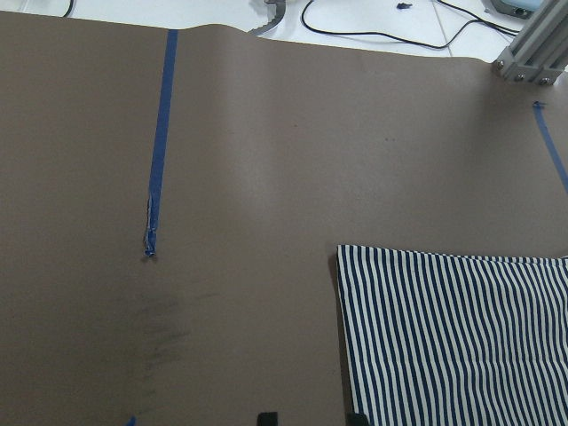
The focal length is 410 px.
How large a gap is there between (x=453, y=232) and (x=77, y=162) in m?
0.324

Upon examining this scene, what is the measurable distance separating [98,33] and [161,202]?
0.204 metres

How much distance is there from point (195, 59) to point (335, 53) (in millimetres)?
150

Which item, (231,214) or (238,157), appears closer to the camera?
(231,214)

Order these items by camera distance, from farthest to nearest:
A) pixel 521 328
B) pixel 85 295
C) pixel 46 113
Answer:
pixel 46 113, pixel 521 328, pixel 85 295

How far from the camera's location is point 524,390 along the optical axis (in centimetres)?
30.7

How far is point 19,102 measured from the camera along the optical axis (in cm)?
35.3

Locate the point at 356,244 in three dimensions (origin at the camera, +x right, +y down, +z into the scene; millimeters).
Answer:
(60, 24, 343)

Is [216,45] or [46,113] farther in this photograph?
[216,45]

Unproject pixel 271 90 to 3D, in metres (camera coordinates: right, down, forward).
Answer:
(-0.013, -0.123, 0.408)

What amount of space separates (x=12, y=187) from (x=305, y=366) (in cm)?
25.8

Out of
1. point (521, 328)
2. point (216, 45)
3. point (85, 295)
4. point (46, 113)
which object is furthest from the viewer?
point (216, 45)

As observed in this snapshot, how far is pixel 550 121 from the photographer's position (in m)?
0.458

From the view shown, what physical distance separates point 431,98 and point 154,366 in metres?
0.373

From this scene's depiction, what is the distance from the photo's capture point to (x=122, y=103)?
37.1 centimetres

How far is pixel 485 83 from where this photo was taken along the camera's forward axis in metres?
0.469

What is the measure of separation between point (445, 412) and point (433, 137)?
0.254m

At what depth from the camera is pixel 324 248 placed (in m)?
0.336

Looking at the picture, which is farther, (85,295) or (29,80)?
(29,80)

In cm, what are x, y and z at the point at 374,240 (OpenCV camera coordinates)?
(7.5, 2.1, 34.7)

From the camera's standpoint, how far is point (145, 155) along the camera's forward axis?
1.144 feet

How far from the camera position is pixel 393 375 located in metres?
0.296

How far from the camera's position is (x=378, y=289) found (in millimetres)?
326
